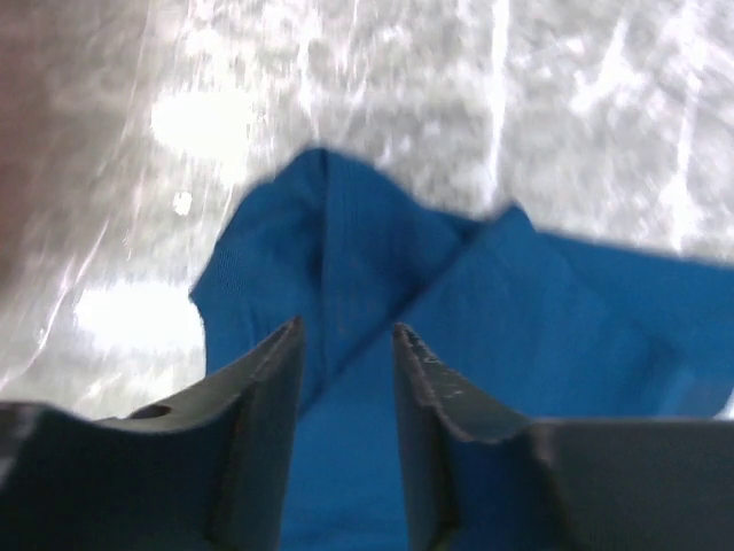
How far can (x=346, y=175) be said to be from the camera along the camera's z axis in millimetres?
203

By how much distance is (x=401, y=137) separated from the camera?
0.687 feet

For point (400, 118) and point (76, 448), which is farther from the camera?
point (400, 118)

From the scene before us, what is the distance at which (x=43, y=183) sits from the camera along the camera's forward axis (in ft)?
0.62

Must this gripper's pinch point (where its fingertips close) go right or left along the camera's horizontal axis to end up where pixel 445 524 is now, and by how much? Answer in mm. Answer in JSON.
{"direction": "right", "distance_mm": 17}

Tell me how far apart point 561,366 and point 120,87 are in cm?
25.7

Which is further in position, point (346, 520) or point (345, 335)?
point (346, 520)

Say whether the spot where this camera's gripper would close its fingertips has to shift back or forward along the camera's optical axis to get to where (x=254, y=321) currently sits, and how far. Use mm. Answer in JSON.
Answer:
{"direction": "forward", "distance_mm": 69}

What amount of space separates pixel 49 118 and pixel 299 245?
11.4cm

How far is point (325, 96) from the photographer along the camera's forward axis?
0.20 m

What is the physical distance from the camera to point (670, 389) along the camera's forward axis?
27.3cm

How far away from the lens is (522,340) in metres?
0.24

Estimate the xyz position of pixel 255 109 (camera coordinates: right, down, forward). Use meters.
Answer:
(-0.048, -0.074, 0.195)

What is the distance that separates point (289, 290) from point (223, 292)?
0.102 feet

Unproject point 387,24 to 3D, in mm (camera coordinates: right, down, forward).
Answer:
(9, -111, 195)

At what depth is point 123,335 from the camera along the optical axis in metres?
0.21

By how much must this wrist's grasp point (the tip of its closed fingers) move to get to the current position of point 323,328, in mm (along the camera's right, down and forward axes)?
(-15, 8, 77)

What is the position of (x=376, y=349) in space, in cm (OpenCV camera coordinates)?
(0.6, 3.7, 23.2)

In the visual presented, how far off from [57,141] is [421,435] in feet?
0.64

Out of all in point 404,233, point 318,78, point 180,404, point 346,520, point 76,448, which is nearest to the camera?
point 76,448

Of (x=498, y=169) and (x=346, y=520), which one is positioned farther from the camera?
(x=346, y=520)

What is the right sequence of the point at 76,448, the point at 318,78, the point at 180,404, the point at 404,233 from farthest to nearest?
1. the point at 404,233
2. the point at 318,78
3. the point at 180,404
4. the point at 76,448

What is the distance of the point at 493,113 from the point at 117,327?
0.21 metres

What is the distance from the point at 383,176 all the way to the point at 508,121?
0.07 meters

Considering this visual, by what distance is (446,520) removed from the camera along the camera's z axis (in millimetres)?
62

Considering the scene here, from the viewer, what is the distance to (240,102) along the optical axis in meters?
0.19

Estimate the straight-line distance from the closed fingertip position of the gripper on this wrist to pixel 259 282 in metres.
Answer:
0.08
